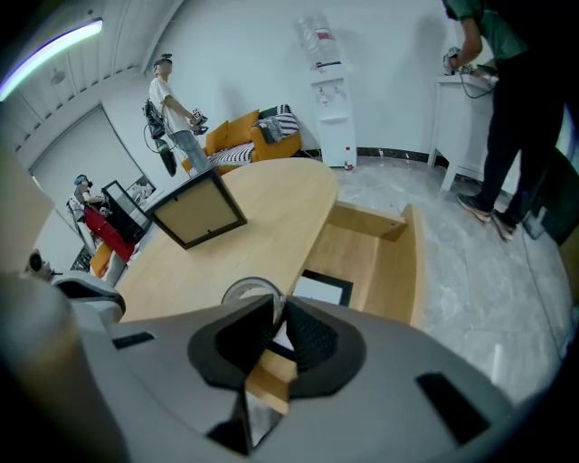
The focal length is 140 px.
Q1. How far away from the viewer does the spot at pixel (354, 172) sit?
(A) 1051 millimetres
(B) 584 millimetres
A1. (A)

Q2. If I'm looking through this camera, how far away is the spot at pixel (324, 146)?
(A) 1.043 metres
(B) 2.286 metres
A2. (A)

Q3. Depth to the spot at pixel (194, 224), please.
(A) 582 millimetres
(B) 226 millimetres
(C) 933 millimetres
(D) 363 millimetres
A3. (B)

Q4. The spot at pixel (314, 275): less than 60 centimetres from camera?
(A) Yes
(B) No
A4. (A)

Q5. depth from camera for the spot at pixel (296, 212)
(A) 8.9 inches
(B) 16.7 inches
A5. (A)

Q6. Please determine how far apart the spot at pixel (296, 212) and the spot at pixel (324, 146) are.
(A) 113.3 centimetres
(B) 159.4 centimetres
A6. (A)

